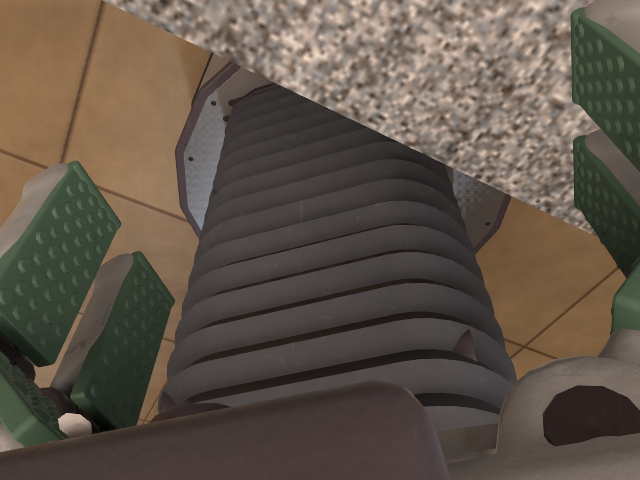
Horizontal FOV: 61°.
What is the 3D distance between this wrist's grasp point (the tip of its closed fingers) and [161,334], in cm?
6.3

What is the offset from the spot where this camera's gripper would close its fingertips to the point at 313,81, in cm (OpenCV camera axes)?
(-0.7, -7.1, 16.1)

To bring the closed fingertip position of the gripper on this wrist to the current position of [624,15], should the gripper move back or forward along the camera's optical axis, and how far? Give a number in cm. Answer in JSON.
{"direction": "back", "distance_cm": 3.6}

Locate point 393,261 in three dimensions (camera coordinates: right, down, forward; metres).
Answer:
(0.062, 0.018, 0.465)

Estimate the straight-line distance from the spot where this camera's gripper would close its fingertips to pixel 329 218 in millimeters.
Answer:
398

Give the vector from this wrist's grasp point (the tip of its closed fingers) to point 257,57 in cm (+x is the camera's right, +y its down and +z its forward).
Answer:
(-3.7, -8.1, 15.2)

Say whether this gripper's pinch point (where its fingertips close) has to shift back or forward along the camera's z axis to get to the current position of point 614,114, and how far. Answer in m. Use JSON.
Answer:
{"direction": "back", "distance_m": 0.033}

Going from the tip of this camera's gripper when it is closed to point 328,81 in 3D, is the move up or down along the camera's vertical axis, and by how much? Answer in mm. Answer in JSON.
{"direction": "up", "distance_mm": 71}

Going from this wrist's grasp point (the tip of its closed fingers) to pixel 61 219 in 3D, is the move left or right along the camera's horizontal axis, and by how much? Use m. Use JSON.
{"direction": "left", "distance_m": 0.060}

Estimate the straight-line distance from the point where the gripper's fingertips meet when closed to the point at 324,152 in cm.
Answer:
51.8

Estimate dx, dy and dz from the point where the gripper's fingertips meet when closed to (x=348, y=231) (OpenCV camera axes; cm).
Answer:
(2.4, 0.6, 39.1)

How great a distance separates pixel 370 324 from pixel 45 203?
326 millimetres

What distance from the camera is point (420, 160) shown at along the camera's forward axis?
0.613 meters

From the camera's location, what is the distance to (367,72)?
29.3 cm

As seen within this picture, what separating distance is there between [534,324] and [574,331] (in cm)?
12.9

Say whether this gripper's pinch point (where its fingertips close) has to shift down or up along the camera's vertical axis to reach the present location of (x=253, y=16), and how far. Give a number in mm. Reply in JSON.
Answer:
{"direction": "up", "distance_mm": 97}

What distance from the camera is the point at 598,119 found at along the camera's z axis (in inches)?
4.34

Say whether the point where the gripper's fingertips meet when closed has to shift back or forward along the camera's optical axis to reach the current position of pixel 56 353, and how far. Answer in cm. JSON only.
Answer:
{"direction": "back", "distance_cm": 2.6}

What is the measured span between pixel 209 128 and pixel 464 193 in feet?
1.469

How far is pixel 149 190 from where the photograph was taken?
1262 millimetres
